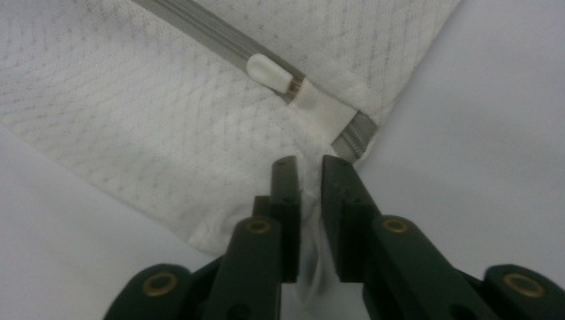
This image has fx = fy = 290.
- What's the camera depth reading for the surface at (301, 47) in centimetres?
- That's 11.0 centimetres.
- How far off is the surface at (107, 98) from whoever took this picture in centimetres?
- Depth: 12.6 centimetres.
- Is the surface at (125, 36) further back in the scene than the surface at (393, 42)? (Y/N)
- Y
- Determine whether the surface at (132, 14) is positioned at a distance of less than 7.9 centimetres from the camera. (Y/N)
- N
